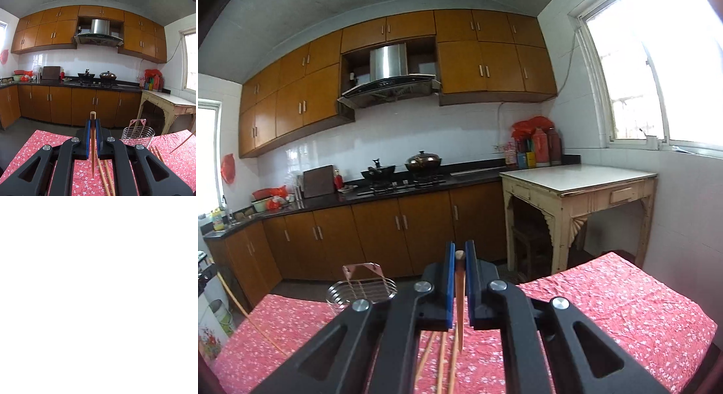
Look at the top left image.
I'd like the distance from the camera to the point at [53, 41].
Approximately 1.31 metres.
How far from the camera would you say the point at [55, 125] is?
That's 1.49 metres.
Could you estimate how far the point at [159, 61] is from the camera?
Close to 1.67 metres.
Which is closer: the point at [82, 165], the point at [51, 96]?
Pretty sure it's the point at [82, 165].
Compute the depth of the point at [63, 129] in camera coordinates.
I'd say 1.42 metres.
